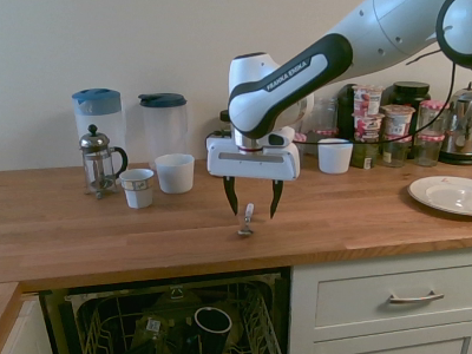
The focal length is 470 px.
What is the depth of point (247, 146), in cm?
96.0
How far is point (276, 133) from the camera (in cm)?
94.9
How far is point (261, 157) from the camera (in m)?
0.992
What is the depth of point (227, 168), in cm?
102.3
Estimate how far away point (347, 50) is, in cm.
69.5
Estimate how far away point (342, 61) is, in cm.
69.9
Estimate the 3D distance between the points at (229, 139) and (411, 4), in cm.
47.1
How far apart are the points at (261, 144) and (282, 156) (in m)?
0.053
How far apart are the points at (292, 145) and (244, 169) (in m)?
0.113
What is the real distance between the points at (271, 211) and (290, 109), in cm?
27.5
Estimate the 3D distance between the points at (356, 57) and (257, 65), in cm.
24.2
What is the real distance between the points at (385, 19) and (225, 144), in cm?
43.3
